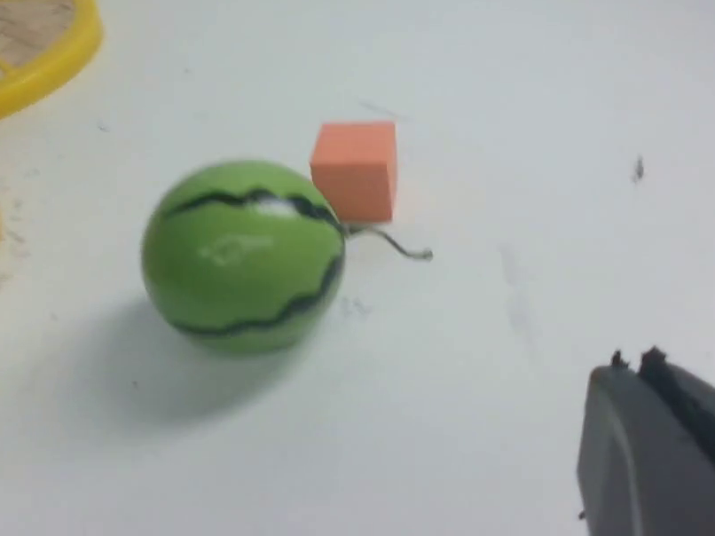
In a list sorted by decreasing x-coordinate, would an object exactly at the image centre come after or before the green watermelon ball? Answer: Before
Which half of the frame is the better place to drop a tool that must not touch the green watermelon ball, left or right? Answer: Right
